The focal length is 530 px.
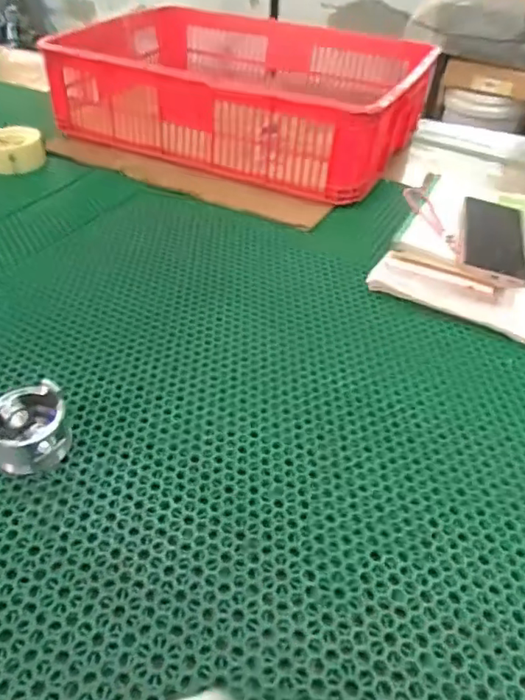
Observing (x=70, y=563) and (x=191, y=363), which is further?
(x=191, y=363)

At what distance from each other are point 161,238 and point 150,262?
6.3 cm

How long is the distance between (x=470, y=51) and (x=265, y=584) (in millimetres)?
2089

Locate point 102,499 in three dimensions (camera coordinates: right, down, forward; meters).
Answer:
(-0.129, 0.120, 0.420)

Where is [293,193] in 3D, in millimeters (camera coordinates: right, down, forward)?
(47, -244, 837)

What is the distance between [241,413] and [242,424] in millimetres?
13

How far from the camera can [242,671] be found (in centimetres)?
33.7

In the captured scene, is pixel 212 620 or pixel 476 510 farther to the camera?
pixel 476 510

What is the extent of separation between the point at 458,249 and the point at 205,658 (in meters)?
0.534

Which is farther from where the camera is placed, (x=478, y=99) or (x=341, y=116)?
(x=478, y=99)

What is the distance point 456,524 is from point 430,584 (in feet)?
0.200

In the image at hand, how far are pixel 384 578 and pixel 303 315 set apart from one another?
31.8 centimetres

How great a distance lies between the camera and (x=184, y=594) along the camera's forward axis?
37.0 cm

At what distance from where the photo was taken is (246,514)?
0.421 metres

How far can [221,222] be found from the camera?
0.779 metres

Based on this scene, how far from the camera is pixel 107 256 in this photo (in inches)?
27.34

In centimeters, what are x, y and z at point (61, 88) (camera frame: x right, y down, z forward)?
(-35.0, -45.4, 91.1)

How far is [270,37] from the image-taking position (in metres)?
1.066

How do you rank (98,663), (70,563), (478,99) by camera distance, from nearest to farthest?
(98,663) → (70,563) → (478,99)

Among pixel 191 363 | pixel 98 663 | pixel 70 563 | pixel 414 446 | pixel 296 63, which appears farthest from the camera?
pixel 296 63

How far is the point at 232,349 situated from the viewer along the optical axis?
1.876 feet

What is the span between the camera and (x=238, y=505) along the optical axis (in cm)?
42.7

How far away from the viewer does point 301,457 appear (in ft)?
1.539
